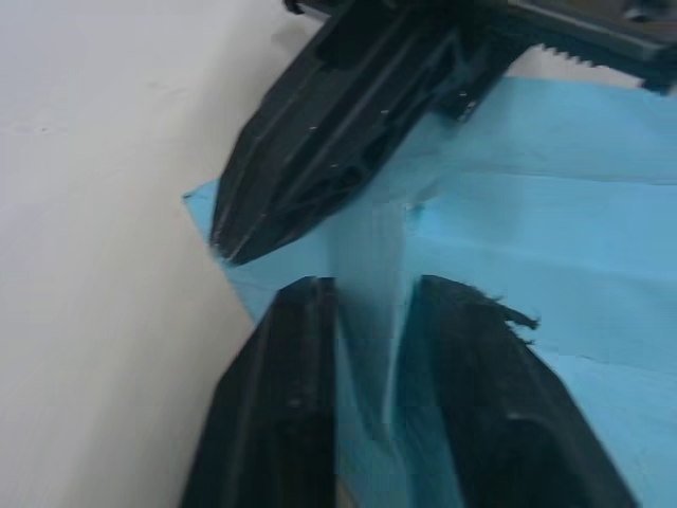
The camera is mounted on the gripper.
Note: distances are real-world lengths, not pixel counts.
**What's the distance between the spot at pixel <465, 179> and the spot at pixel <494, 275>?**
Approximately 2.9 cm

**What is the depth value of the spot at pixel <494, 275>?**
Approximately 10.1 cm

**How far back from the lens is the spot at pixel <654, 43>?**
Approximately 7.6 cm

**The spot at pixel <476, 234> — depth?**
Approximately 10.6 cm

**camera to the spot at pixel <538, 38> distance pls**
Approximately 8.8 cm

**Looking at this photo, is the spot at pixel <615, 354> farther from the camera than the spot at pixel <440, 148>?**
No

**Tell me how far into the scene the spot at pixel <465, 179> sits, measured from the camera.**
Approximately 11.4 cm

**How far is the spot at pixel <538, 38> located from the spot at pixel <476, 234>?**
Approximately 4.6 cm

